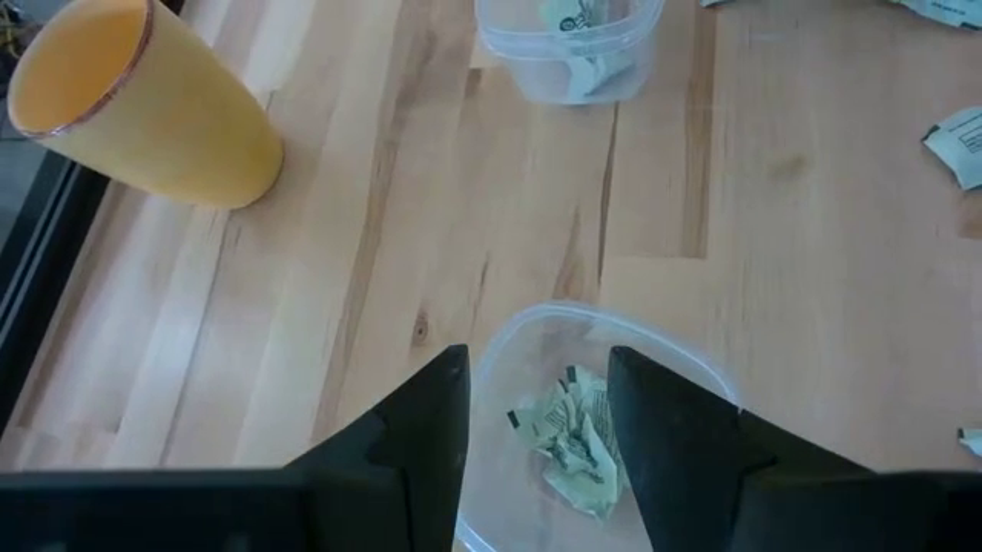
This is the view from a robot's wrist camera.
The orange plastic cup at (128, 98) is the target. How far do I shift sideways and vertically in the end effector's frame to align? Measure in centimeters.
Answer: 16.9 to the left, then 5.7 up
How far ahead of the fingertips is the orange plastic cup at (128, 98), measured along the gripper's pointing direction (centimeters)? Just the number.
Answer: 12.9
